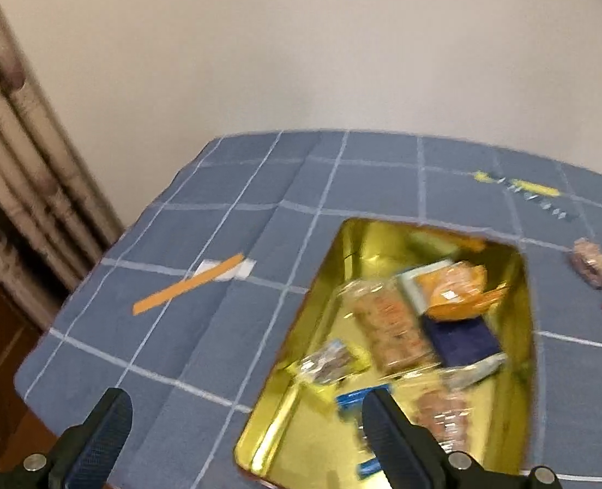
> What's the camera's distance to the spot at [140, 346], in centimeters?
That's 29.7 cm.
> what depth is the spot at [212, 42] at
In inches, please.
Around 20.5 in.
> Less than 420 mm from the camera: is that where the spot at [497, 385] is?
yes
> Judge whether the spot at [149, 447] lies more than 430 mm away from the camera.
no
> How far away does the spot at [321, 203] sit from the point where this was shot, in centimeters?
It's 42.3 cm away.
